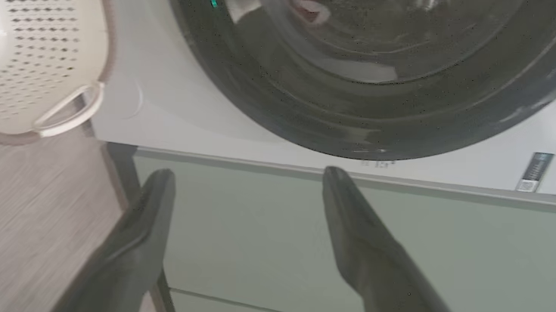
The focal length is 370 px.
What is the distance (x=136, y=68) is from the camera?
0.564m

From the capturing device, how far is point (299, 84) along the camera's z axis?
50.2 centimetres

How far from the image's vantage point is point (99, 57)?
48.7 centimetres

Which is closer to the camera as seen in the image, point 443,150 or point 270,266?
point 443,150

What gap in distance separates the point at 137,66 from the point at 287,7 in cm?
24.4

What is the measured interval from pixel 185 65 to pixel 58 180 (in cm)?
31.5

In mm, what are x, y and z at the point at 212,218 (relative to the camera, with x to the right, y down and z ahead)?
(-133, 126, 741)

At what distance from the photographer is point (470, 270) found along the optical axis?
2.230 ft

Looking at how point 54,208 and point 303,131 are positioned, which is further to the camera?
point 54,208

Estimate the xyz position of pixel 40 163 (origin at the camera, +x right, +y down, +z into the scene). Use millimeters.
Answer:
(-387, 12, 582)

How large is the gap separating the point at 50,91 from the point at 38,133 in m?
0.102

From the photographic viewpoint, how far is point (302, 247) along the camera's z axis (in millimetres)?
735

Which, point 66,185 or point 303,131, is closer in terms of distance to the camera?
point 303,131

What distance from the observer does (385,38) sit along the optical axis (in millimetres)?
517

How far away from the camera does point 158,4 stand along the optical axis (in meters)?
0.500

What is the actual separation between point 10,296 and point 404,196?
0.639 m

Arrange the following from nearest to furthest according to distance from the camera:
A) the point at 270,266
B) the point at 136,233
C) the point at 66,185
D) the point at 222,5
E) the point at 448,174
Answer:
the point at 136,233 → the point at 222,5 → the point at 448,174 → the point at 66,185 → the point at 270,266

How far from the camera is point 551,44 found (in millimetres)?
412

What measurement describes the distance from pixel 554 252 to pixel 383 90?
42.5cm

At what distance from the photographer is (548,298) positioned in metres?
0.689

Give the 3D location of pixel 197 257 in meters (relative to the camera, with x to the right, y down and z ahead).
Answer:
(-0.181, 0.228, 0.828)

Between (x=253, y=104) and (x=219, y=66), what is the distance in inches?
2.66

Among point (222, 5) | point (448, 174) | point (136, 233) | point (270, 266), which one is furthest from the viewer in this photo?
point (270, 266)
